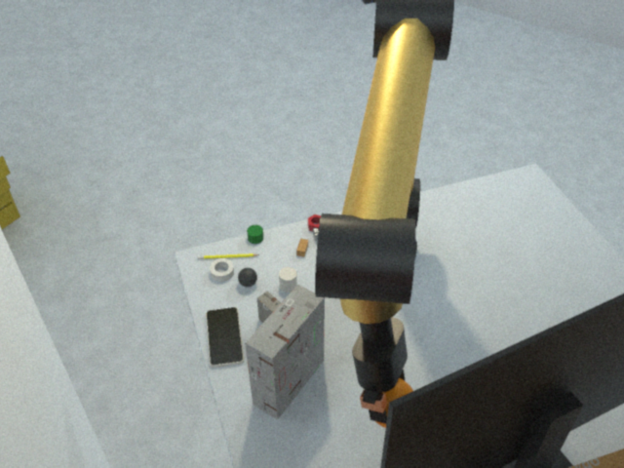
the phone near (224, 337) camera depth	138 cm
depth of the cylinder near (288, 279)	145 cm
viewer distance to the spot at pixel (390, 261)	78 cm
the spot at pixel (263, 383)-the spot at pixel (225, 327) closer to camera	the spot at pixel (263, 383)
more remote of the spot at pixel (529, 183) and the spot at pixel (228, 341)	the spot at pixel (529, 183)
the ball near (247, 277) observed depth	145 cm
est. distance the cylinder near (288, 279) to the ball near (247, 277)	9 cm
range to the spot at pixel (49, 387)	147 cm
